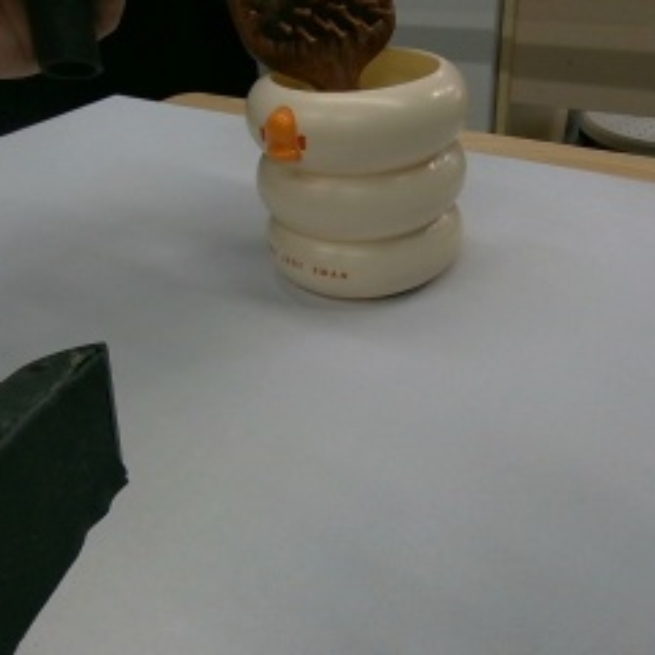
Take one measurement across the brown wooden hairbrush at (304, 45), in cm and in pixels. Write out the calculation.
Physical size ≈ 6.6 cm
Edges: (246, 45), (386, 45)
Size in pixels = 386 − 246 = 140 px
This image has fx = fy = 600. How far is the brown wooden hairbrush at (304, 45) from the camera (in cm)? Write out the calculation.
Depth = focal length × physical size ÷ size in pixels = 600 × 6.6 ÷ 140 = 28.3 cm
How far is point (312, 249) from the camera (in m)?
0.28
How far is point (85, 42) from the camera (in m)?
0.24
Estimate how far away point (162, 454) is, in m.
0.23
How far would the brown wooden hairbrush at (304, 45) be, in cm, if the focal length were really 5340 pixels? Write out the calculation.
Depth = focal length × physical size ÷ size in pixels = 5340 × 6.6 ÷ 140 = 251.7 cm
